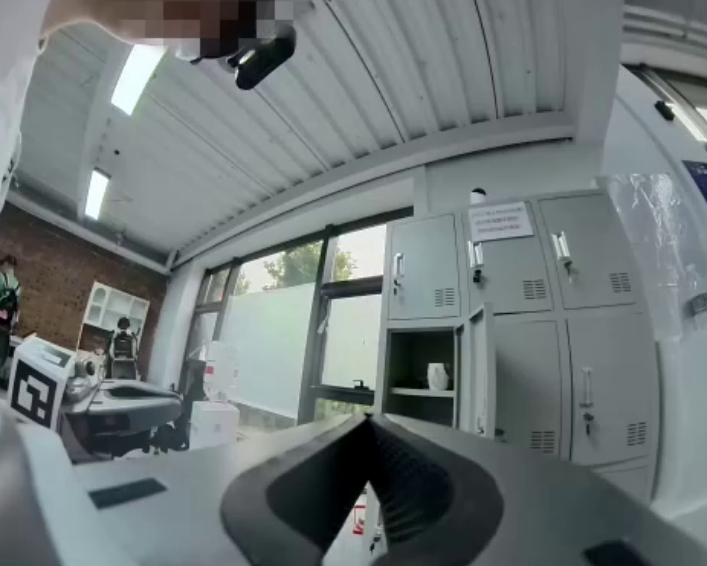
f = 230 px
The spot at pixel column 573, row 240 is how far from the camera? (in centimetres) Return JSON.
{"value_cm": 56.4}
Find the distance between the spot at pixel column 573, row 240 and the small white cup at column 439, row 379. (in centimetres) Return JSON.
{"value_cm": 65.7}
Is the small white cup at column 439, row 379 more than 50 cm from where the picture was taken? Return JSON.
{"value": true}
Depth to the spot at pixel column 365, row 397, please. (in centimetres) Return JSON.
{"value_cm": 147.9}
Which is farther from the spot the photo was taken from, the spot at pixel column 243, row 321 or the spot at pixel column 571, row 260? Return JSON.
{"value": "spot at pixel column 243, row 321"}
